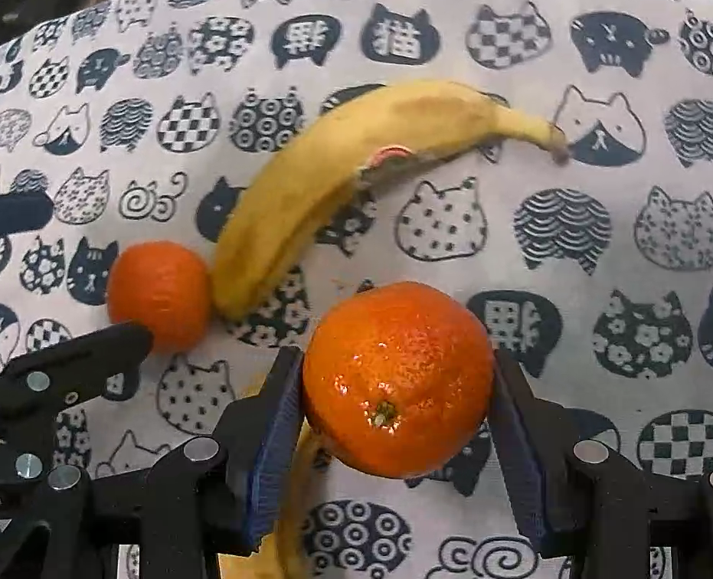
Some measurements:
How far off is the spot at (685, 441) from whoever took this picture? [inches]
5.5 inches

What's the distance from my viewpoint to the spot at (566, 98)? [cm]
17.7 centimeters

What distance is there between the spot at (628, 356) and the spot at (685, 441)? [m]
0.042 meters

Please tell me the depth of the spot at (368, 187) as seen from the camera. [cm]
20.0 centimeters

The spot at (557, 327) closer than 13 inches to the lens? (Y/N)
Y

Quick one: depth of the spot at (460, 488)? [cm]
16.0 centimeters

